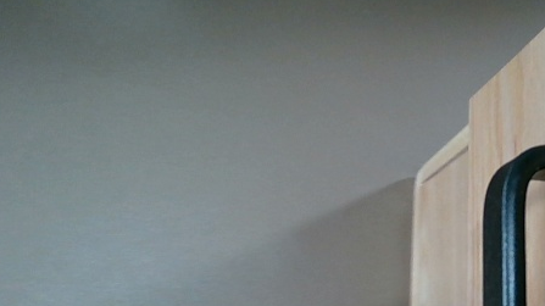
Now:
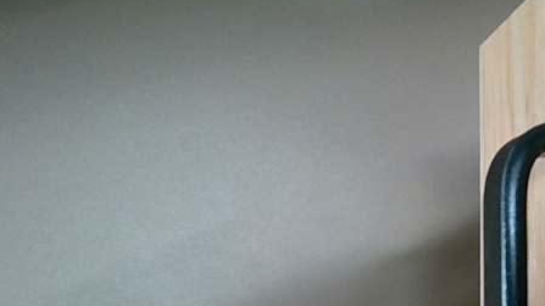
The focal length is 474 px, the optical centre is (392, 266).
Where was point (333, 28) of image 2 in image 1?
[69, 55]
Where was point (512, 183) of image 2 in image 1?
moved
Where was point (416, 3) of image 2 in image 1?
[174, 37]
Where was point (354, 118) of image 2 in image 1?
[86, 151]
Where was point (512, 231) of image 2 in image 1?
moved
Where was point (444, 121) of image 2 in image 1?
[200, 158]
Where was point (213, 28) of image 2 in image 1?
out of view
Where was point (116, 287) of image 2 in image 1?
out of view
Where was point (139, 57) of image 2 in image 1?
out of view
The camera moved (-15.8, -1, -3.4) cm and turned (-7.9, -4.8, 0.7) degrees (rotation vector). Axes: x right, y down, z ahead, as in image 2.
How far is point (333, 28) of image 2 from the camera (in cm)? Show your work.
In image 1: (69, 55)
Lens distortion: small
Without the rotation = (69, 55) rotated by (7.9, 4.8, -0.7) degrees = (101, -11)
Parallax in x = 101 − 333 = -232 px
Pixels from centre = 101 − 392 = -291 px
Depth = (focal length × move right − pixels from centre × move ahead) ÷ parallax = (474 × (-15.8) − (-291) × (-3.4)) ÷ (-232) = (-7489.2 − 989.4) ÷ (-232) = -8478.6 ÷ (-232) = 36.5 cm
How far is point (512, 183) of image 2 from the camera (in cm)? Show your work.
In image 1: it moved, so can't triangulate
Depth by eye ≈ 11.7 cm
